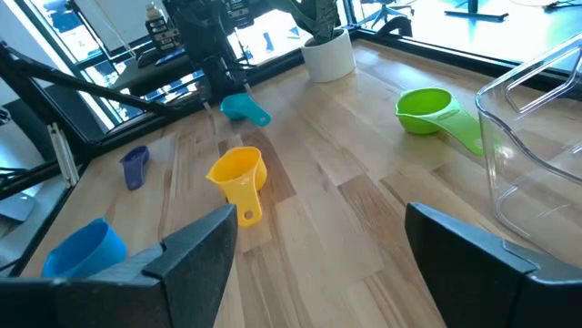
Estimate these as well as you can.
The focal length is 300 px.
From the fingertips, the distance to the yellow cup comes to 24 cm.
